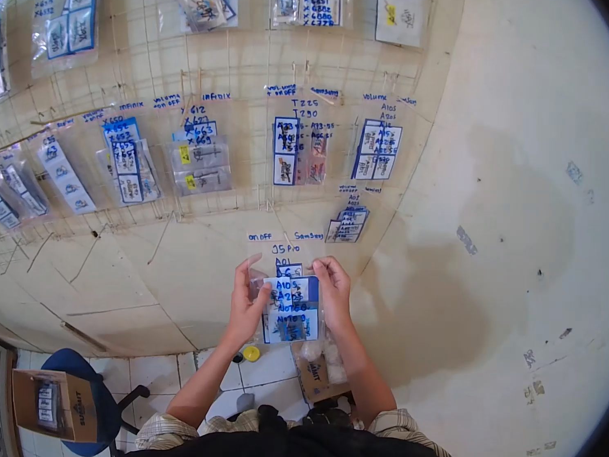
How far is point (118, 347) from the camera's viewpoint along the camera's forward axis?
89.7 centimetres

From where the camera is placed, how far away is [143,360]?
103.3 centimetres

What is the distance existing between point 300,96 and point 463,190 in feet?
1.288

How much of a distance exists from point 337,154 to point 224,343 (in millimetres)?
413

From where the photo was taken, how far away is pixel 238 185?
1.599 feet

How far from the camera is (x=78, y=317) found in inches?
23.90

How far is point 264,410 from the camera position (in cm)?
45.3

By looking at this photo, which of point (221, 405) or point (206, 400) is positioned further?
point (221, 405)

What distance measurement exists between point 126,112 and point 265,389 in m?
1.304

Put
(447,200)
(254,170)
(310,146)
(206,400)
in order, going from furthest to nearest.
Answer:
1. (447,200)
2. (254,170)
3. (310,146)
4. (206,400)

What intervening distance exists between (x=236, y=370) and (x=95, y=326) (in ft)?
2.437

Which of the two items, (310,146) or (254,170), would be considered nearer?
(310,146)

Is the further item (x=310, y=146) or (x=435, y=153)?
(x=435, y=153)

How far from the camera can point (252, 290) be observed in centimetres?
38.9

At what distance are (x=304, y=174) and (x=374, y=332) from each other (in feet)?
2.343

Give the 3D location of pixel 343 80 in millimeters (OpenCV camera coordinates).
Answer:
(77, -259, 386)

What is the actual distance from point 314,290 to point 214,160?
273 millimetres

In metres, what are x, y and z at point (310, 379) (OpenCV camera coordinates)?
(0.051, 0.717, 1.036)

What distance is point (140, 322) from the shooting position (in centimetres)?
77.8

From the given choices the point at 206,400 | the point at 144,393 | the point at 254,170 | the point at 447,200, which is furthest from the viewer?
the point at 144,393

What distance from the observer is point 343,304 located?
374 millimetres

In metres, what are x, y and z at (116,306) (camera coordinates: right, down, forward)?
(-0.632, 0.282, 0.653)

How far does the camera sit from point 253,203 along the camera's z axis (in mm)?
528
